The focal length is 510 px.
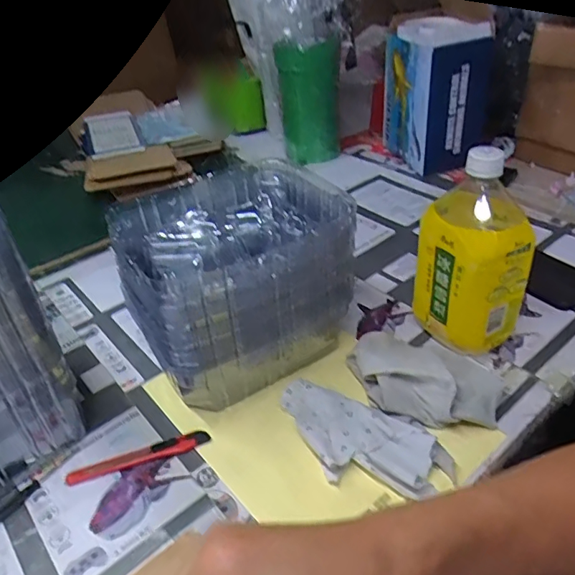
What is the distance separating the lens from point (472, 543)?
0.796 feet

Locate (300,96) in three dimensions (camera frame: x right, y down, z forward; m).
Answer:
(0.022, -0.333, 0.893)

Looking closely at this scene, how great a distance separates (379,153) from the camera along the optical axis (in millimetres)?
951

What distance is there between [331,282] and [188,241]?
0.14 metres

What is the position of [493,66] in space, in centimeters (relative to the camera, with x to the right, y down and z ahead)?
(33.0, -35.4, 82.0)

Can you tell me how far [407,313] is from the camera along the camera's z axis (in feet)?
1.94

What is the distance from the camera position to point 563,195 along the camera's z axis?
0.77 metres

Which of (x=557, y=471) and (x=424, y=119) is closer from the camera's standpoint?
(x=557, y=471)

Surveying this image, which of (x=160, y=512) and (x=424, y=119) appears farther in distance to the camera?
(x=424, y=119)

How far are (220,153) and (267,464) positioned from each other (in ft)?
2.34

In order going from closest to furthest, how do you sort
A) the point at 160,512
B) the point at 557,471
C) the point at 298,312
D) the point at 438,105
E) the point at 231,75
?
1. the point at 557,471
2. the point at 160,512
3. the point at 298,312
4. the point at 438,105
5. the point at 231,75

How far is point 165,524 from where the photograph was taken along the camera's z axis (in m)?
0.41

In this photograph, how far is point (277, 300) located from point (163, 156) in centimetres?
58.8

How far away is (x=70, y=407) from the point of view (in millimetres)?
459

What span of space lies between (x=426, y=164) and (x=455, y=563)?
724mm

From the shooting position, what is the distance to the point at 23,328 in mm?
394

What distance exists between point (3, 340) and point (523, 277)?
1.482 feet

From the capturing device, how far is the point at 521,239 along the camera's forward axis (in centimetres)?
46.0

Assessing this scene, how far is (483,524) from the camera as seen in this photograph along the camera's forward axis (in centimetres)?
24.5

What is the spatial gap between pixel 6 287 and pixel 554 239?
67.4cm

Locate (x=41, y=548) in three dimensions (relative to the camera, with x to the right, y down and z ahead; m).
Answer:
(-0.192, 0.204, 0.400)

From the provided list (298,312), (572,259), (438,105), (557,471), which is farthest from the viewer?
(438,105)

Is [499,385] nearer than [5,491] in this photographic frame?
No
